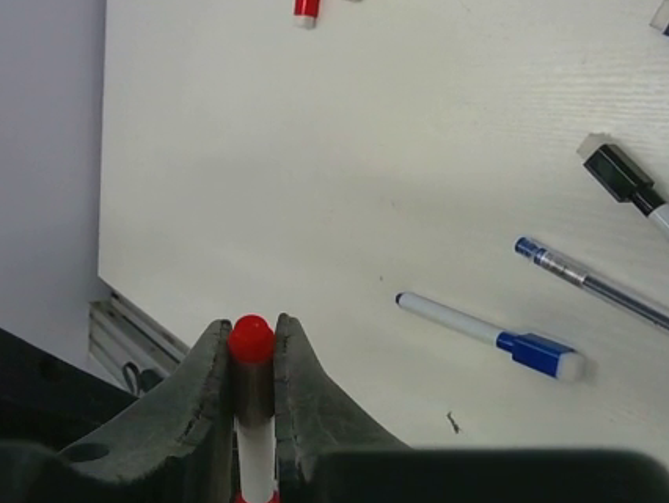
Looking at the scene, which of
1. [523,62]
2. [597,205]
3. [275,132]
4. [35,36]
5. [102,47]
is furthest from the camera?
[102,47]

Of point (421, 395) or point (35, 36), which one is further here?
point (35, 36)

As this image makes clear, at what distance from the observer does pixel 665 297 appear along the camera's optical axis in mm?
255

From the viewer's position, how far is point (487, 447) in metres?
0.324

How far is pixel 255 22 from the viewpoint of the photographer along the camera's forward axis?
0.470 metres

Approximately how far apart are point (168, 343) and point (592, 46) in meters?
0.488

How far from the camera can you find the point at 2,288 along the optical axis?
0.722 metres

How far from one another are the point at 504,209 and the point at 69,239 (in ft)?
2.021

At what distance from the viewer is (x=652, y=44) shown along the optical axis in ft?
0.835

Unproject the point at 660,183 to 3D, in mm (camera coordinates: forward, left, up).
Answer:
(255, -128, 27)

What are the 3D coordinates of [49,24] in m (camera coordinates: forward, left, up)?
(0.692, 0.332, 0.265)

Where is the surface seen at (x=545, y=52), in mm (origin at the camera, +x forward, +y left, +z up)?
(290, -95, 90)

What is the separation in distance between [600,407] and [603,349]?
2.6cm

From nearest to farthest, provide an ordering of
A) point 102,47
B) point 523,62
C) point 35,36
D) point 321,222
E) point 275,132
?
point 523,62 < point 321,222 < point 275,132 < point 35,36 < point 102,47

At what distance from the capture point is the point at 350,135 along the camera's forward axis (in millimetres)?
393

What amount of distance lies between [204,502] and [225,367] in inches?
1.94

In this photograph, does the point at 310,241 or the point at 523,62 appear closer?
the point at 523,62

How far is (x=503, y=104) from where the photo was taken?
0.307 m

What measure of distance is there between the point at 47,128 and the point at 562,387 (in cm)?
65.2

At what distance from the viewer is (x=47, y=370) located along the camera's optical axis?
0.588 ft

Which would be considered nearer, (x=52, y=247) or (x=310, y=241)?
(x=310, y=241)

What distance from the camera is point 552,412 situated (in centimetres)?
29.6

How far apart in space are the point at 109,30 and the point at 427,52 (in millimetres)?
502
